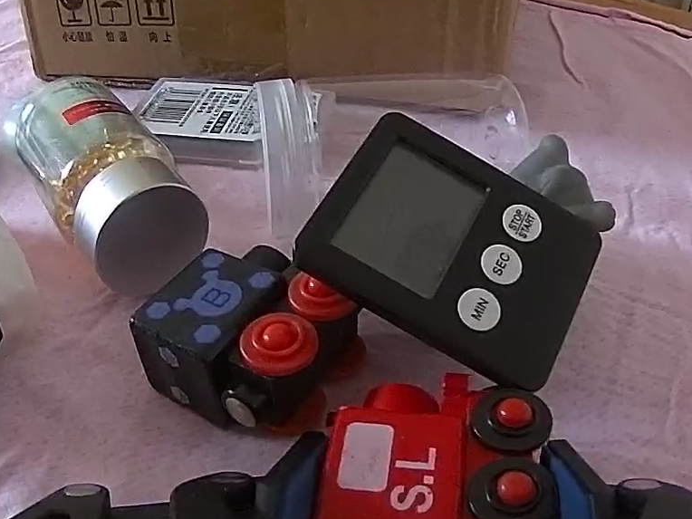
Q: Ranking the objects by how close they appear to the image's bottom edge, closest first, does the dark blue toy block near 230,335 rank above the red toy engine?
A: no
Q: In a swap of the dark blue toy block near 230,335 and the red toy engine, is the dark blue toy block near 230,335's trip across the image toward the left or right?
A: right
Q: Viewed from the camera, which direction does the red toy engine move if it trades places with the dark blue toy block near 230,335: right or left?
A: left
